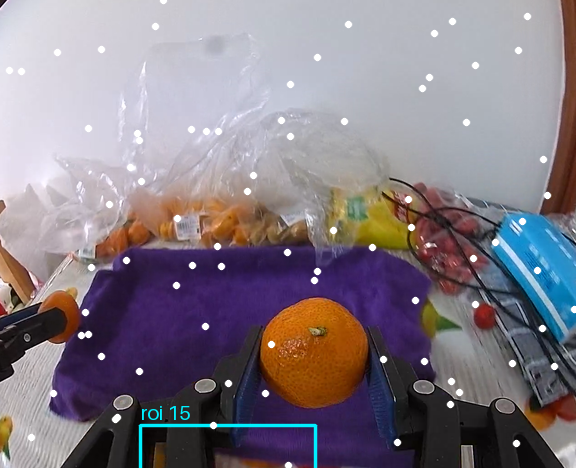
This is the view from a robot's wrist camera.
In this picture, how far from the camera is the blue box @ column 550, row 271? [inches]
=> 7.5 in
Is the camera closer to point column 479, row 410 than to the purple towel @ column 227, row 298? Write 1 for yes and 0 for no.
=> 1
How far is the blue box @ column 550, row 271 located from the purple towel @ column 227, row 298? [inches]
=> 14.1 in
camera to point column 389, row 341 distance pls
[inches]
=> 8.0 in
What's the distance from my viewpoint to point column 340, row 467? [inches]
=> 5.8 in
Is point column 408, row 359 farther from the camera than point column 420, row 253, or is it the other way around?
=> Point column 420, row 253
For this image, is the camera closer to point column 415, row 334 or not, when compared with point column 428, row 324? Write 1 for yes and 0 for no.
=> 1
